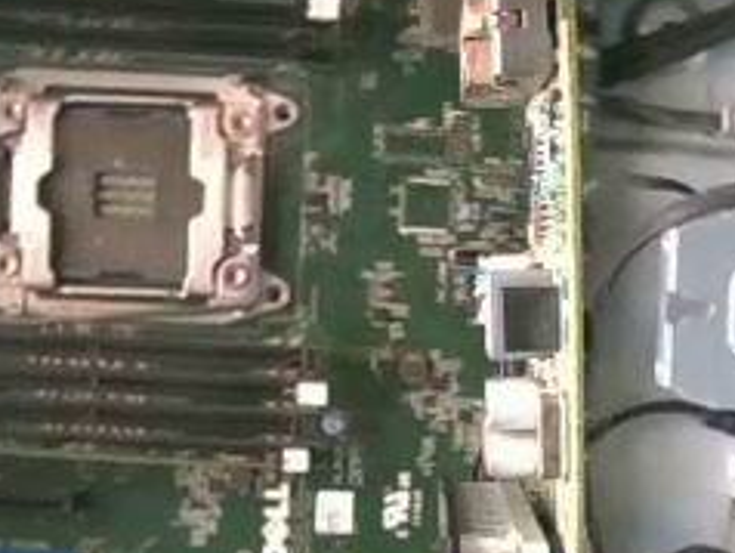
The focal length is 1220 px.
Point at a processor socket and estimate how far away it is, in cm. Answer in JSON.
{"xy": [128, 180], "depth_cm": 37.2}
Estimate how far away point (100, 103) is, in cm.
37.0
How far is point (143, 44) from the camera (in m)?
0.372
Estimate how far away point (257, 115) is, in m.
0.372
